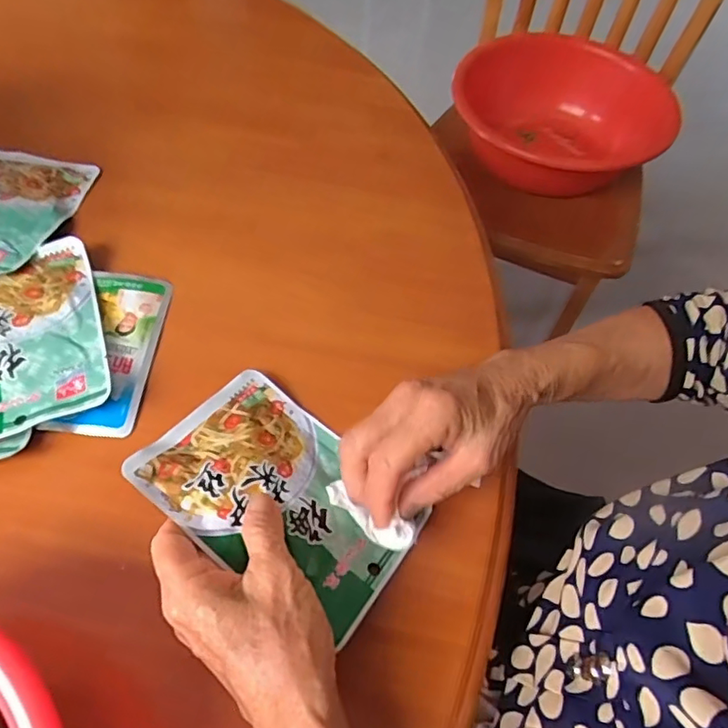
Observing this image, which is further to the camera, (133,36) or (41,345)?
(133,36)

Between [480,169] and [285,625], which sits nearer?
[285,625]

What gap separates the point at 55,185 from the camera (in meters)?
0.458

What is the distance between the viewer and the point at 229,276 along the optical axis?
1.382 feet

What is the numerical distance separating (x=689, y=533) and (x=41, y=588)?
0.340m

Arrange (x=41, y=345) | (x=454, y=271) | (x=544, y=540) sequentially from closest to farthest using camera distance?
(x=41, y=345)
(x=454, y=271)
(x=544, y=540)

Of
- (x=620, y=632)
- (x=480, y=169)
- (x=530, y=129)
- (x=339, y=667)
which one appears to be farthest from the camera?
(x=530, y=129)

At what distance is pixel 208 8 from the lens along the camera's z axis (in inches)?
24.24

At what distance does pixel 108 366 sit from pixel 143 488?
10.7 cm

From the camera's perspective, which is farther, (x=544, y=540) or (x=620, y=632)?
(x=544, y=540)

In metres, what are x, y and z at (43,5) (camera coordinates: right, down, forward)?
(-0.343, -0.384, 0.588)

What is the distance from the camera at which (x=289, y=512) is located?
0.308m

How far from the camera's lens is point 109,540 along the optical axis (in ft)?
1.047

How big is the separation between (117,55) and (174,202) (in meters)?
0.233

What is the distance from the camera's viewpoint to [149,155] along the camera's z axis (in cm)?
49.7

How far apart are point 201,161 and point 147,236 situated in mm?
96

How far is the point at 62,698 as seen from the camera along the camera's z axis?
0.906 feet

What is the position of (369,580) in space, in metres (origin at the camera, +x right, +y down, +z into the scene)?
(0.003, 0.121, 0.306)

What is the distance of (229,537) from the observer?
29.3 cm

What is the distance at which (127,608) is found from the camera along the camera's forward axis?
30.2 cm

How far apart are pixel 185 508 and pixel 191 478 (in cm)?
1.8

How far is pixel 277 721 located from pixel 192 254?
12.86 inches

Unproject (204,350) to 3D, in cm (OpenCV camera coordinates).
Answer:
(-11.3, -1.0, 38.8)
